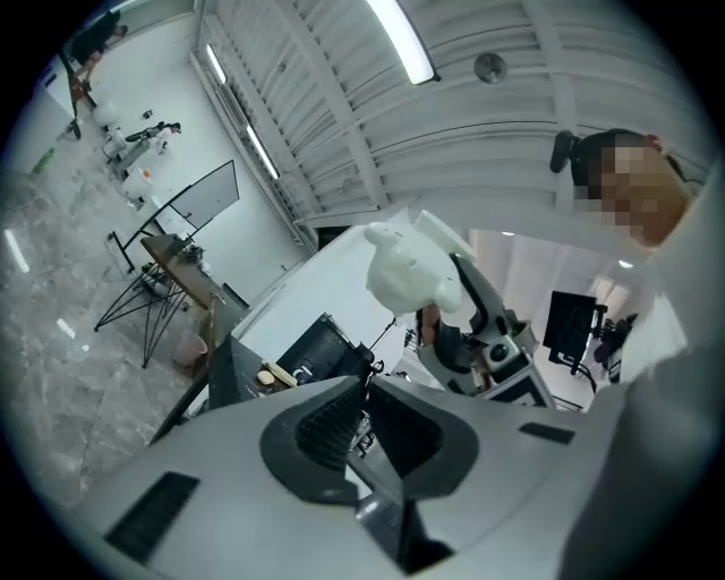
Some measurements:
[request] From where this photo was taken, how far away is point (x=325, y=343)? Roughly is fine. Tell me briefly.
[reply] Point (x=325, y=343) sits about 1.7 m away.
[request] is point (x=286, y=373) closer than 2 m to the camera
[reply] yes
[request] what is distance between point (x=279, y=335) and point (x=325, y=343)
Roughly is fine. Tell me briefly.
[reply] They're about 0.5 m apart.
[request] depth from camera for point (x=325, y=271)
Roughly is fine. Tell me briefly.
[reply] It's about 1.4 m away.
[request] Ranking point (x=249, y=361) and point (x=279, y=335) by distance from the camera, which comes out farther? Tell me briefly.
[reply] Probably point (x=279, y=335).
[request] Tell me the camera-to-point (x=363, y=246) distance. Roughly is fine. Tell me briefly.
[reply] Looks like 1.6 m.
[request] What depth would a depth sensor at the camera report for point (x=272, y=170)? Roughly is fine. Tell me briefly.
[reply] That's 2.7 m.
